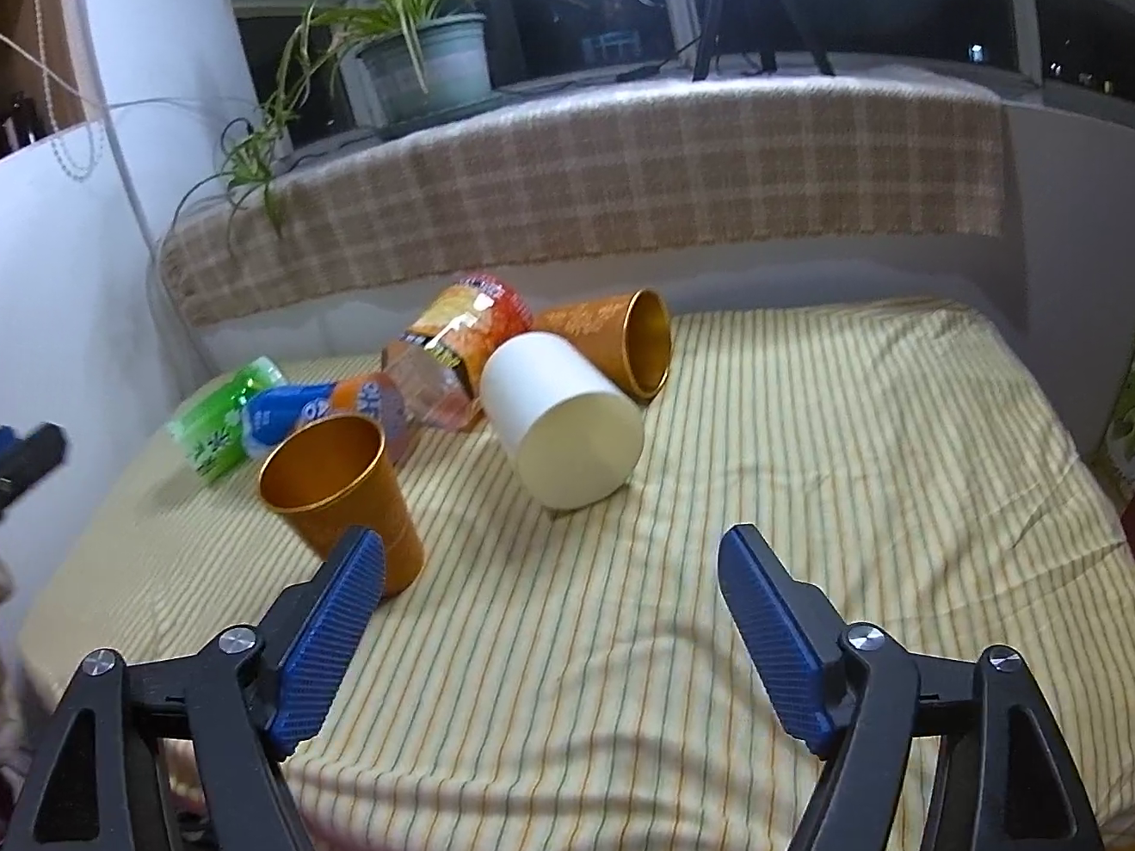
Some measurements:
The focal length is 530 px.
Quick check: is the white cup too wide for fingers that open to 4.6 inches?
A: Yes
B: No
B
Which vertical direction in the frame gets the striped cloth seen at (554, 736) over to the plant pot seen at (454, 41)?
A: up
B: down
A
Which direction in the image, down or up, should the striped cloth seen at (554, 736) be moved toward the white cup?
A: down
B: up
B
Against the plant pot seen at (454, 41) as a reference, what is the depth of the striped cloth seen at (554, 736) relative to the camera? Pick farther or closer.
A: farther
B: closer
B
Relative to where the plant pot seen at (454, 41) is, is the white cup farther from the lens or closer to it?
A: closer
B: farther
A
